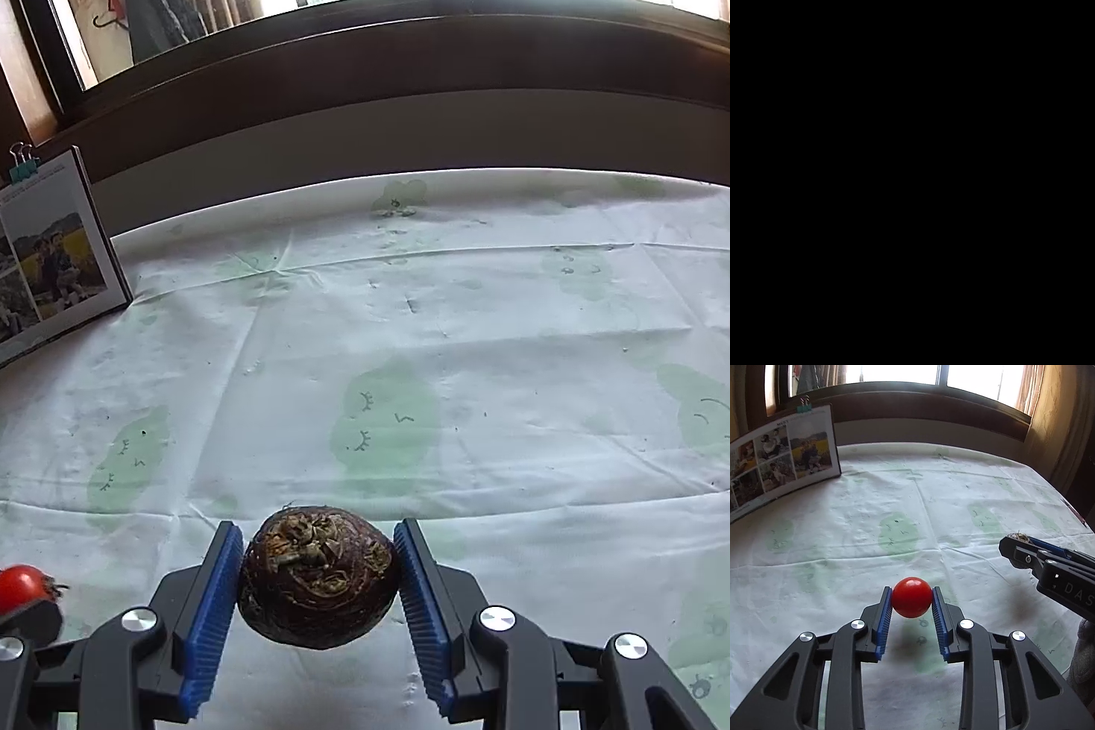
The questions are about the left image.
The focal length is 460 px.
Question: Measured side to side, is the rough dark-brown round fruit at [319, 584] larger than 70 mm?
Answer: No

Question: Tell me how far into the scene the rough dark-brown round fruit at [319, 584] sits, measured from the camera. I need it in millimeters.
Answer: 101 mm

